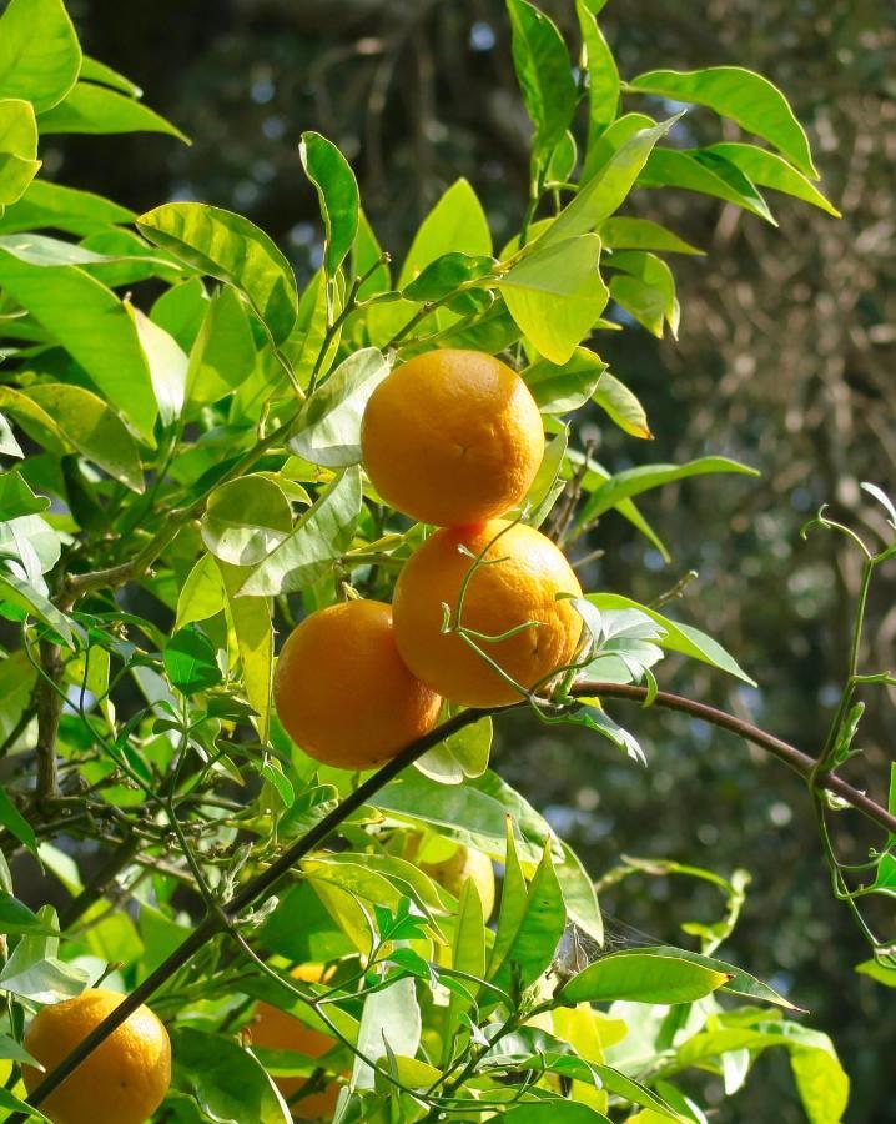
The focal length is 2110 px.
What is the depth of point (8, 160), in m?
0.84
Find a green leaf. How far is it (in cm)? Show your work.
Pixel: (738, 104)
Edge pixels: (643, 74), (808, 141)
Size in the image = √((808 − 643)² + (141 − 74)²) = 178 px
True size ≈ 7.7 cm
Distance = focal length × true size ÷ size in the image = 2110 × 7.7 ÷ 178 = 91.3 cm
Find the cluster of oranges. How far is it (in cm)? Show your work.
Pixel: (451, 578)
Edge pixels: (372, 766), (503, 365)
Size in the image = √((503 − 372)² + (766 − 365)²) = 422 px
True size ≈ 15.2 cm
Distance = focal length × true size ÷ size in the image = 2110 × 15.2 ÷ 422 = 76.0 cm
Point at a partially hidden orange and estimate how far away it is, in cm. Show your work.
Pixel: (486, 612)
Edge pixels: (398, 650), (573, 575)
Size in the image = √((573 − 398)² + (650 − 575)²) = 190 px
True size ≈ 6.8 cm
Distance = focal length × true size ÷ size in the image = 2110 × 6.8 ÷ 190 = 75.5 cm
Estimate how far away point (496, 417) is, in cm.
75.4
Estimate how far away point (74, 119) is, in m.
1.08
